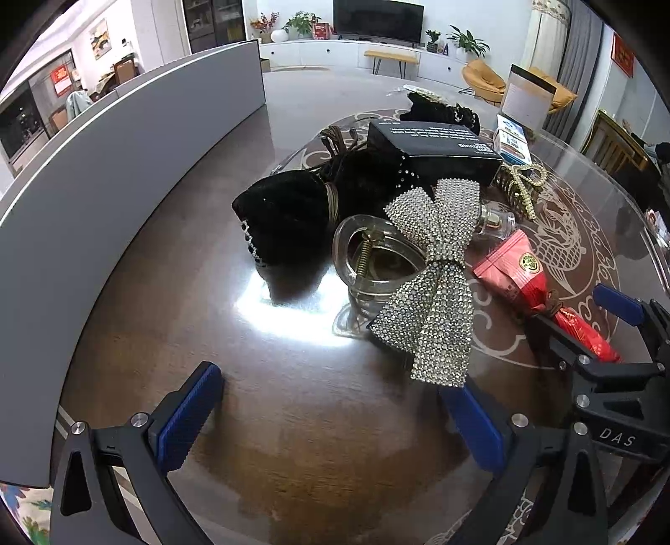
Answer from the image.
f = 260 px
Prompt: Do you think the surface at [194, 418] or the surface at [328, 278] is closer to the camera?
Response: The surface at [194, 418].

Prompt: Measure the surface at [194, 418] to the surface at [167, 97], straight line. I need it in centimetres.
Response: Around 22.6 cm.

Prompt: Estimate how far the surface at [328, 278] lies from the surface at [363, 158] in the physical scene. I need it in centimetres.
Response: Around 7.0 cm.

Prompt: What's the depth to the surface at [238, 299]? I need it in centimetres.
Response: Around 13.7 cm.

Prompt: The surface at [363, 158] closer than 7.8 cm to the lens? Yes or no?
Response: No.

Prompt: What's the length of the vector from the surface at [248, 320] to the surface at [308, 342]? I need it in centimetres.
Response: Around 3.5 cm.

